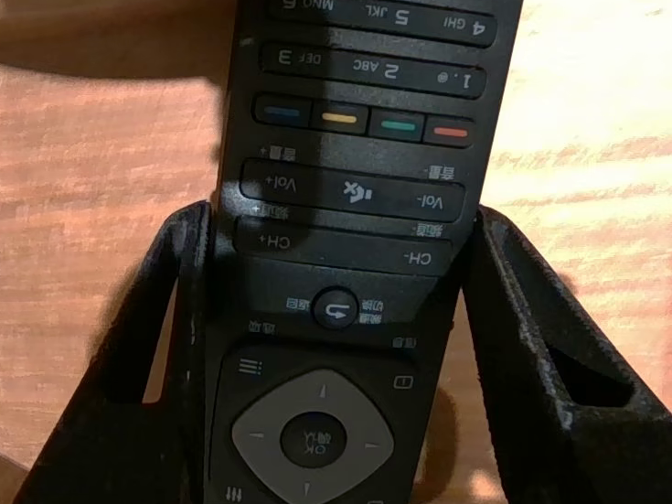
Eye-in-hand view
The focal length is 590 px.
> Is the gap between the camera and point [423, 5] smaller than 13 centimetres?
yes
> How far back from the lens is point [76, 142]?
Depth: 15.4 centimetres.
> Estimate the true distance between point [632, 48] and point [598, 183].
3.2 centimetres or so.
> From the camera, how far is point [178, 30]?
14.1 centimetres from the camera.
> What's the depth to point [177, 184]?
It's about 15.4 centimetres away.
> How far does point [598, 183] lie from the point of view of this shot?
15.4 centimetres, roughly.
